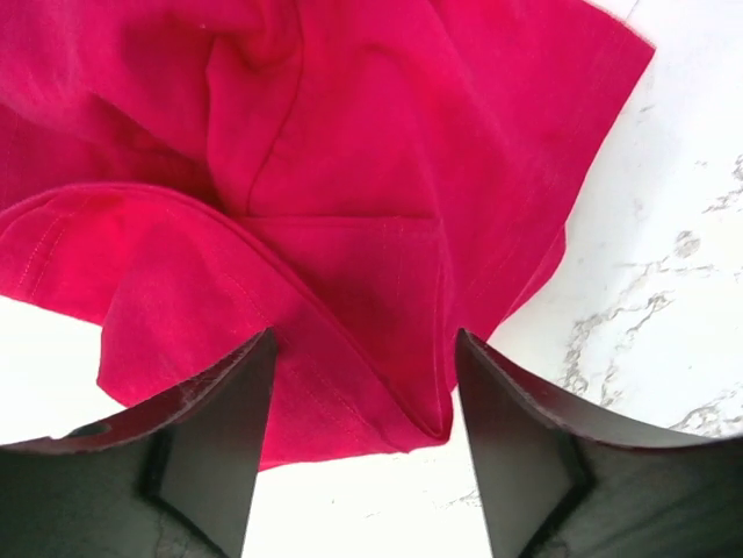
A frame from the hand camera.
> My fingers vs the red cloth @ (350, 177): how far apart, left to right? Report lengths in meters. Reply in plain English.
0.005 m to the left.
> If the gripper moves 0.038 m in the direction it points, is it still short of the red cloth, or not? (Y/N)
Y.
